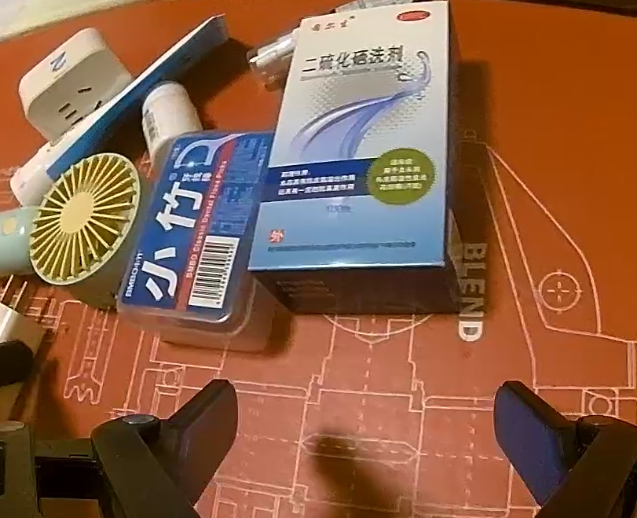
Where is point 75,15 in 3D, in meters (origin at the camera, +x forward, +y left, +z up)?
(0.377, 0.179, 0.175)

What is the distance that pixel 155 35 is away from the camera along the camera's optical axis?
13.06 inches

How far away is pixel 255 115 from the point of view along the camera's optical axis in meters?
0.274

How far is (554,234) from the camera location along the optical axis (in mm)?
201

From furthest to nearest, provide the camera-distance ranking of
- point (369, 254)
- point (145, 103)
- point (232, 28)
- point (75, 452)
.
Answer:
point (232, 28)
point (145, 103)
point (369, 254)
point (75, 452)

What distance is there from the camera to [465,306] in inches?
7.93

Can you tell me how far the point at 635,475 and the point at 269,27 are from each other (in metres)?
0.284

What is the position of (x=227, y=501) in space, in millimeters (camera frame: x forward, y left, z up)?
(198, 34, -87)

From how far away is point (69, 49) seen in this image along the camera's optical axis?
0.274 metres

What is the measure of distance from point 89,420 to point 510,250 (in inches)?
7.23

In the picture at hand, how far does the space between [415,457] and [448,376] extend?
0.029 meters

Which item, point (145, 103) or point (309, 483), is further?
point (145, 103)

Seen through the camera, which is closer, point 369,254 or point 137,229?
point 369,254

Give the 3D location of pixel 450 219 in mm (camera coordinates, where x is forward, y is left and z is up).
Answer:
(180, -41, 12)

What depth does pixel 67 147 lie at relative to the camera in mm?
267

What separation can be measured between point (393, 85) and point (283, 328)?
9.8cm

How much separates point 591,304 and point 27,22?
437 mm

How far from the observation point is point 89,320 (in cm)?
25.3

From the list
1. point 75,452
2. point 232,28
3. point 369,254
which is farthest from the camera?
point 232,28

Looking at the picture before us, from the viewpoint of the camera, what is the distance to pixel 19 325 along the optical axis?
23.7 centimetres

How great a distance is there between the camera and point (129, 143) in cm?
29.6

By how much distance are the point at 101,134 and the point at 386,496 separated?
8.20 inches

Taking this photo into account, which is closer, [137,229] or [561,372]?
[561,372]
